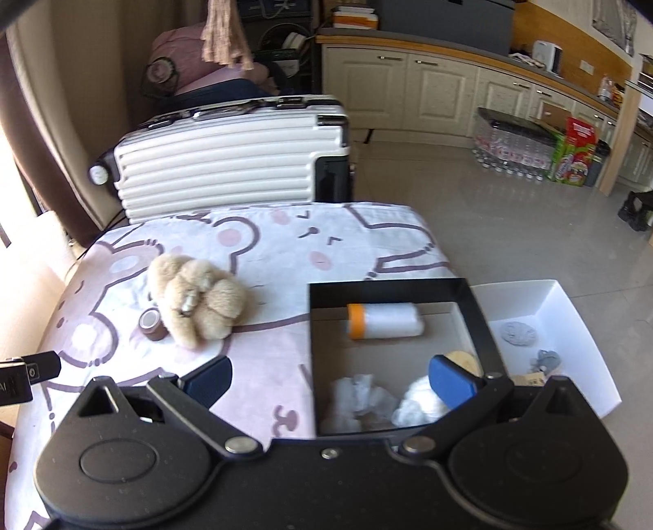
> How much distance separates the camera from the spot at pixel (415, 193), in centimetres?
about 98 cm
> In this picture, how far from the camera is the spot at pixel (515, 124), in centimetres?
about 101 cm
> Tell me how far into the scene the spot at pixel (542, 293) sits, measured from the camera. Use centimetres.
about 55 cm
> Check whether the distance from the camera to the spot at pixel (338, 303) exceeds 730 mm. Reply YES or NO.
NO
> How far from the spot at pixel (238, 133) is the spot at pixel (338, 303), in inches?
about 14 in
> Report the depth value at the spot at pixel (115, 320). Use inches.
about 15 in
